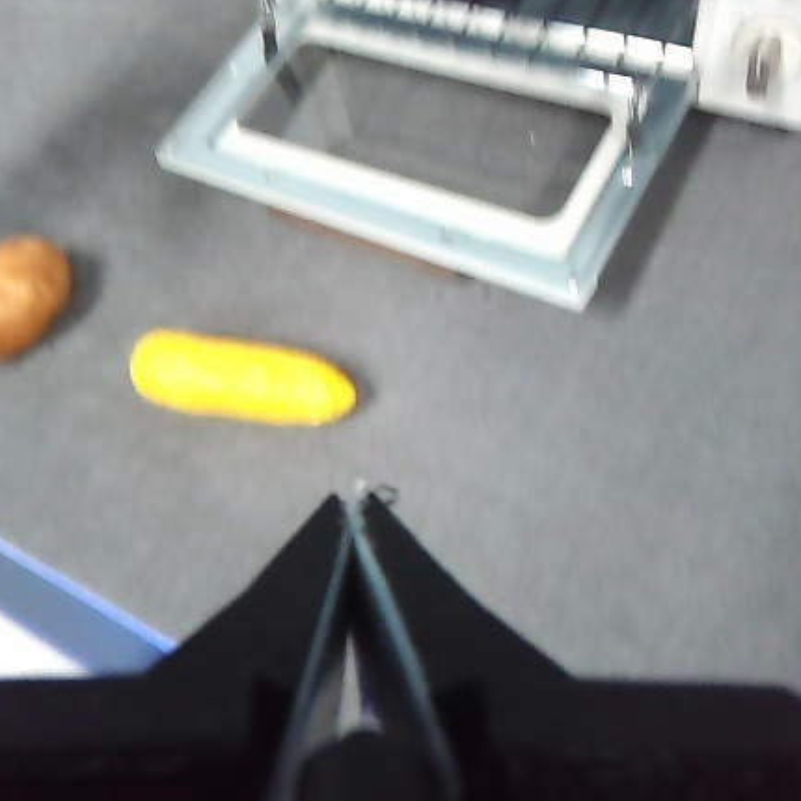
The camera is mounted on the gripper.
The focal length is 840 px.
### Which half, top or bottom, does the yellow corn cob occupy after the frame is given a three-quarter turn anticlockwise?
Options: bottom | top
top

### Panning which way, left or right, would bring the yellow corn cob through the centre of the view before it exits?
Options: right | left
left

